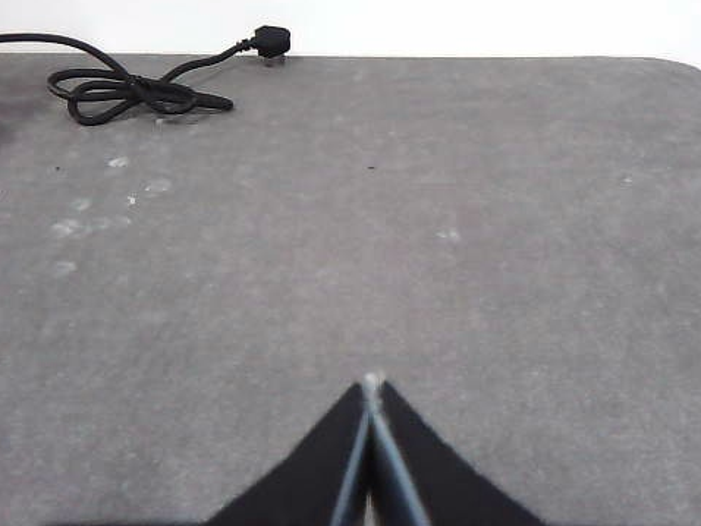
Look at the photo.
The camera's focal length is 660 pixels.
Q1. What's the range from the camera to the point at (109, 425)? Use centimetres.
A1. 27.8

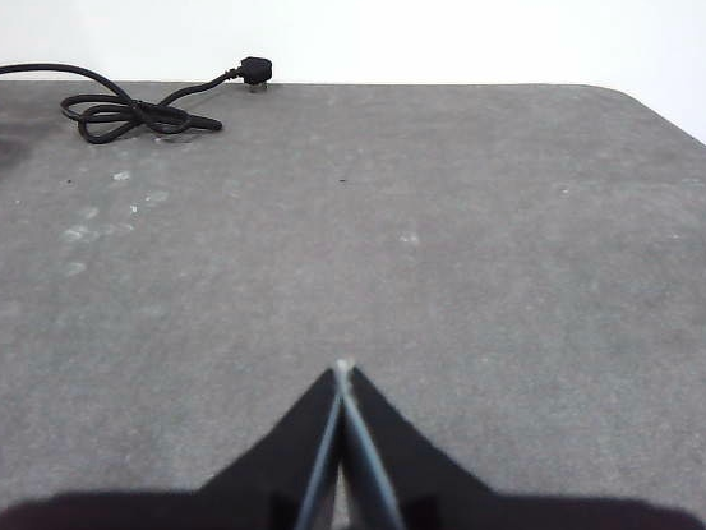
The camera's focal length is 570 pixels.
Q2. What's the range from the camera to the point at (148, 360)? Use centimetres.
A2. 29.9

